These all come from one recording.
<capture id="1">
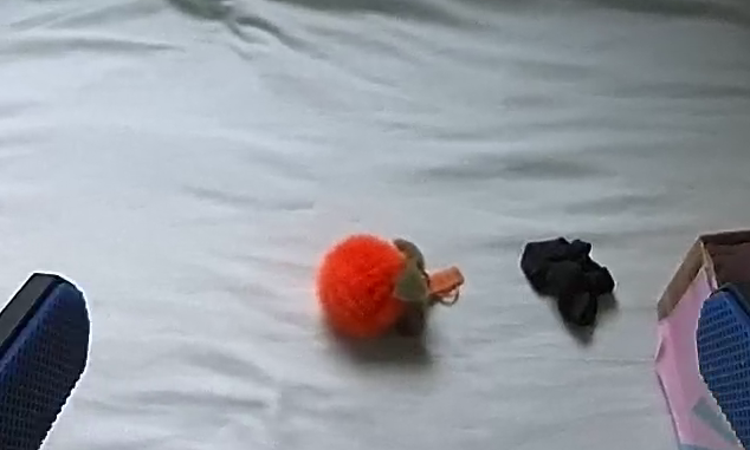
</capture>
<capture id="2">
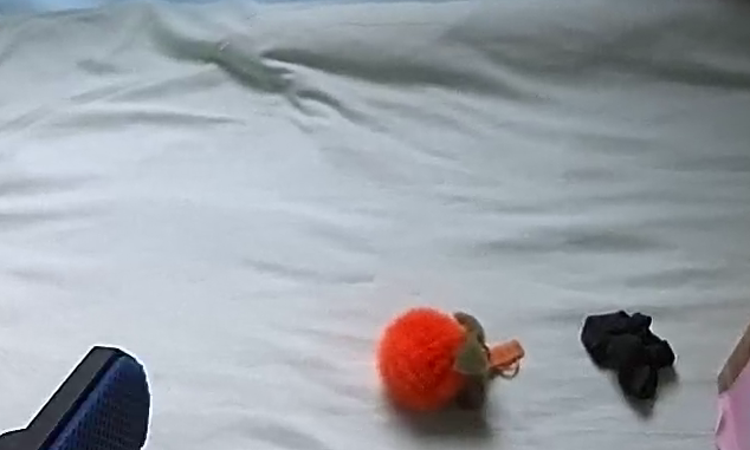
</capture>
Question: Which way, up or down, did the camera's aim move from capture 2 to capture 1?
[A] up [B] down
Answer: [B] down

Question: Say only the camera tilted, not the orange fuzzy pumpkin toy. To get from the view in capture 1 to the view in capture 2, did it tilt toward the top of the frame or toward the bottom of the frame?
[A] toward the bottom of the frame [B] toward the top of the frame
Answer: [B] toward the top of the frame

